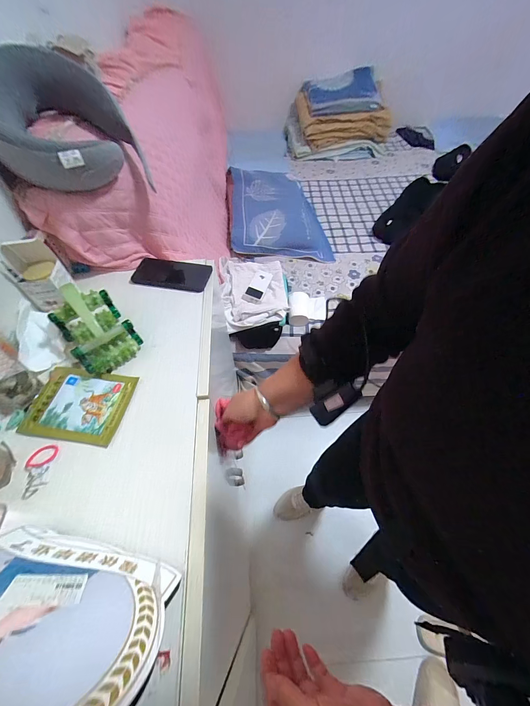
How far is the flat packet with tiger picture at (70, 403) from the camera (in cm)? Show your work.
Opposite edges: (16, 431), (138, 378)
True span ≈ 20.6 cm
Apparent span = √((138 - 16)² + (431 - 378)²) = 133 px
Focal length ≈ 290 px
Distance = focal length · true span / apparent span = 290 · 20.6 / 133 = 44.9 cm
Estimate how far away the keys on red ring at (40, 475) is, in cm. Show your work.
Opposite edges: (47, 444), (26, 500)
True span ≈ 8.0 cm
Apparent span = √((47 - 26)² + (500 - 444)²) = 60 px
Distance = focal length · true span / apparent span = 290 · 8.0 / 60 = 38.7 cm
